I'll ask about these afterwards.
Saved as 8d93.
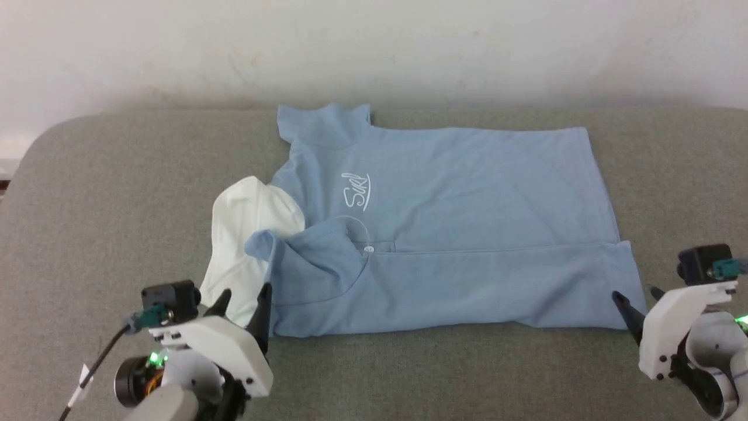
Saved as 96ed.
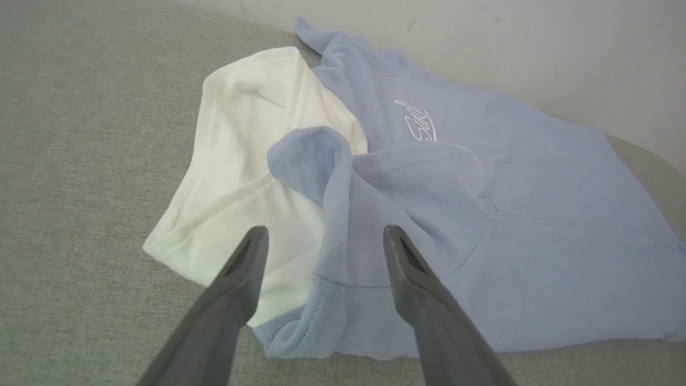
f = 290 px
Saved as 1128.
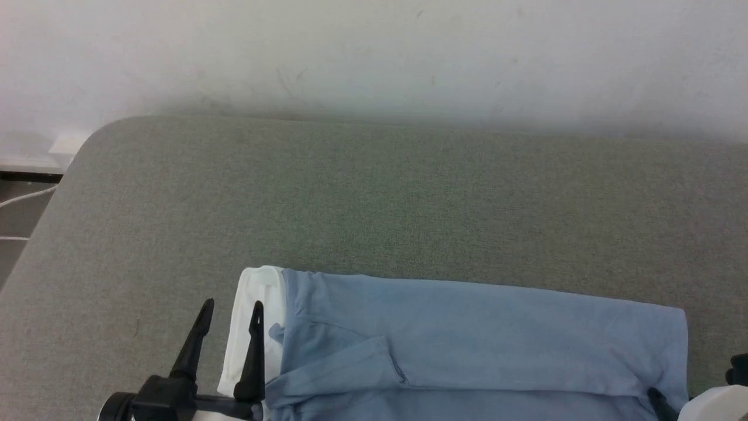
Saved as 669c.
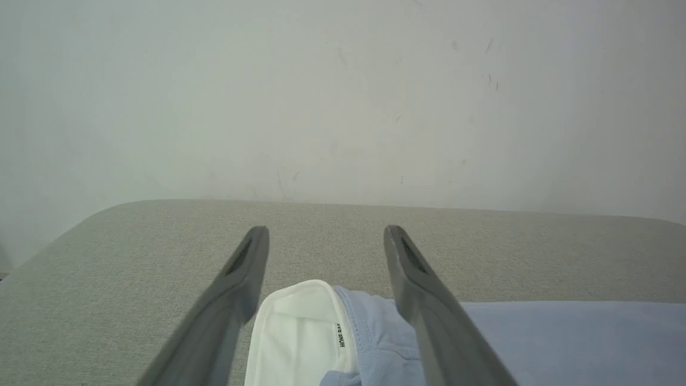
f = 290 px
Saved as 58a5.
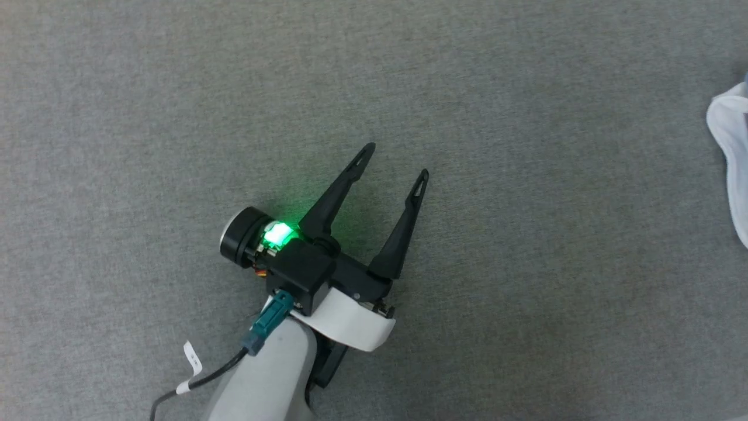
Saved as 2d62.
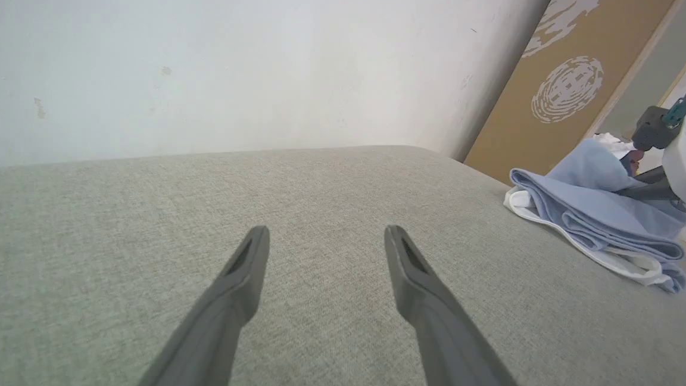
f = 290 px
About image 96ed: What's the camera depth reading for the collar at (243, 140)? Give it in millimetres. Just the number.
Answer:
198
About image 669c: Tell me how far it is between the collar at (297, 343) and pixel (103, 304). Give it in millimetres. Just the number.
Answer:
196
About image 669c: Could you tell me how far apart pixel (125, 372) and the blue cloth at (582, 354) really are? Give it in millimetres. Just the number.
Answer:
354
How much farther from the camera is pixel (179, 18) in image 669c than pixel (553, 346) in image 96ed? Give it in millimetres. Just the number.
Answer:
281
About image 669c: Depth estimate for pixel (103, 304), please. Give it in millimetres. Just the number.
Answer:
269
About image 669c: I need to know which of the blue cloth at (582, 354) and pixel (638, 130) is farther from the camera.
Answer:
pixel (638, 130)
